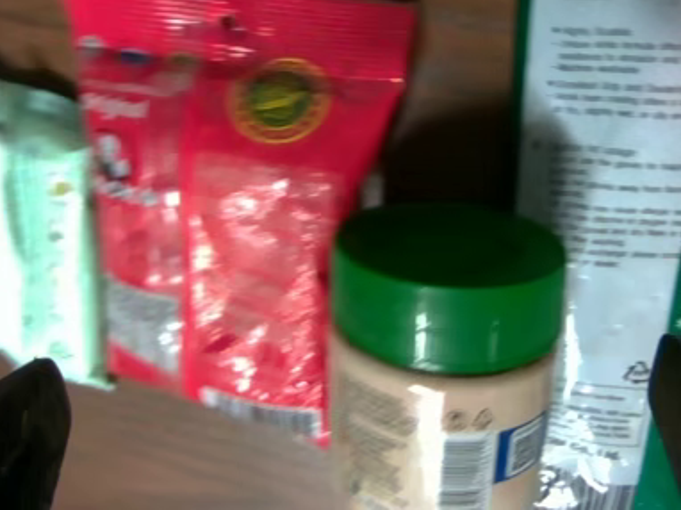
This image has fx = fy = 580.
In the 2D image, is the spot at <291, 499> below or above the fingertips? Below.
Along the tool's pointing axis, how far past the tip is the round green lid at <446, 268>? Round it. 5 cm.
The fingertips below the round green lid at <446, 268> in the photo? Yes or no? Yes.
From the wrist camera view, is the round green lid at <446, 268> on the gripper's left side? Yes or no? No.
